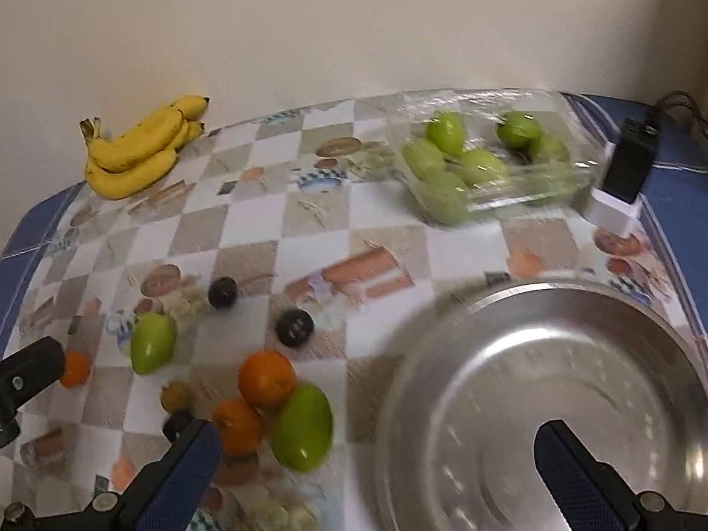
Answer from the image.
The estimated width of the large green mango at x=303, y=427 is 3.9 cm.
Relative to the camera, the steel bowl at x=488, y=445 sits at a depth of 21.9 cm.
A straight line from the large green mango at x=303, y=427 to the steel bowl at x=488, y=445 would be 11.6 cm long.
